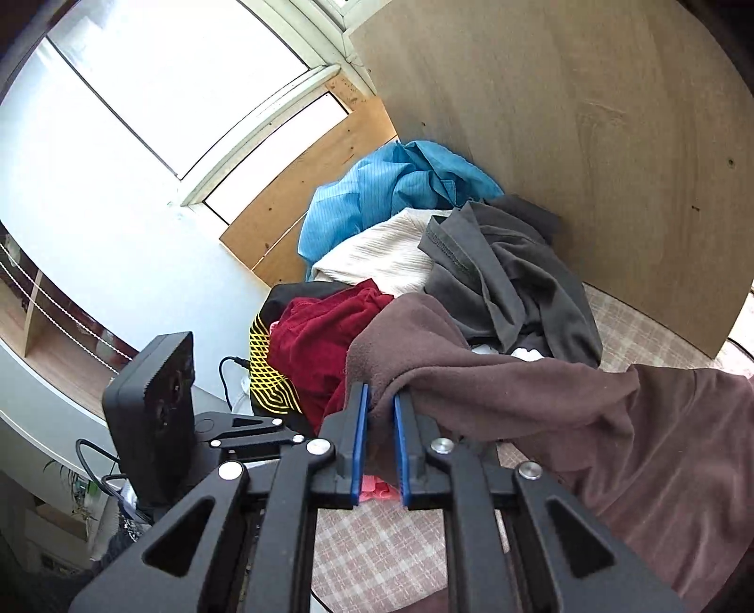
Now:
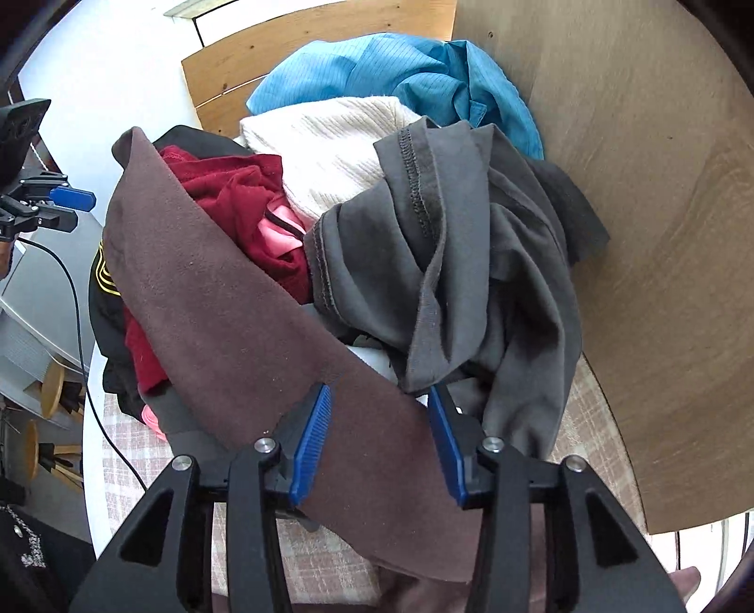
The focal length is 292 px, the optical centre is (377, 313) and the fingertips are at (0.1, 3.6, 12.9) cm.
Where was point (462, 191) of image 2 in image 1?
[476, 248]
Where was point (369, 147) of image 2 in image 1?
[413, 249]
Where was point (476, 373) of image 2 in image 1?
[531, 329]
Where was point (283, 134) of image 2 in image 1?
[354, 263]
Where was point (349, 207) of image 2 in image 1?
[429, 284]
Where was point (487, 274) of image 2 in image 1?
[508, 279]
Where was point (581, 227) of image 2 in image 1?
[543, 222]
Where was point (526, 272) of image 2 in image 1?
[525, 267]
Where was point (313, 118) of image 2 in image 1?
[365, 245]
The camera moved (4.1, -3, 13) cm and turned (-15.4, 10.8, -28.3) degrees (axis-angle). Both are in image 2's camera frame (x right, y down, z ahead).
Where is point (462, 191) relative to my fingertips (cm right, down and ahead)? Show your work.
In image 1: (476, 248)
Lens distortion: too large to triangulate
Depth by eye ≈ 12.7 cm
Right of the camera ≈ 4.1 cm
Down from the camera ≈ -5.9 cm
Offset = (right, down, depth) - fingertips = (4.1, -5.9, 12.7) - (0.1, 3.6, 12.9) = (4.0, -9.5, -0.2) cm
Between the fingers? no
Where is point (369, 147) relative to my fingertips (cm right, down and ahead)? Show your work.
In image 1: (413, 249)
Lens distortion: too large to triangulate
Depth by eye ≈ 18.9 cm
Right of the camera ≈ -0.6 cm
Down from the camera ≈ -12.2 cm
Offset = (right, down, depth) - fingertips = (-0.6, -12.2, 18.9) - (0.1, 3.6, 12.9) = (-0.7, -15.8, 6.0) cm
Between the fingers? no
